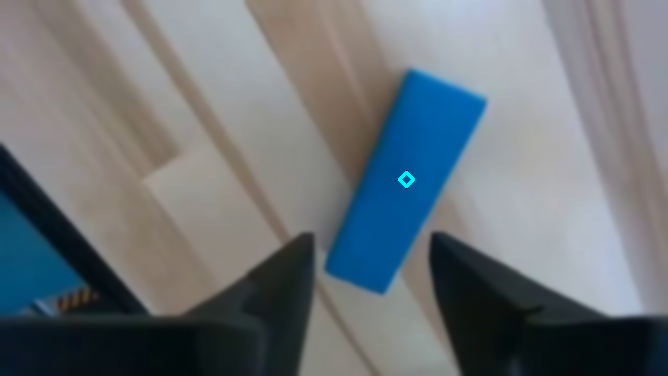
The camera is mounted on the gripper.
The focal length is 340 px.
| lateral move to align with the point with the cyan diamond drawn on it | Right by 15 millimetres |
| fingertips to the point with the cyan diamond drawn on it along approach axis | 24 millimetres |
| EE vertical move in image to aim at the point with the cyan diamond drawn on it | Up |
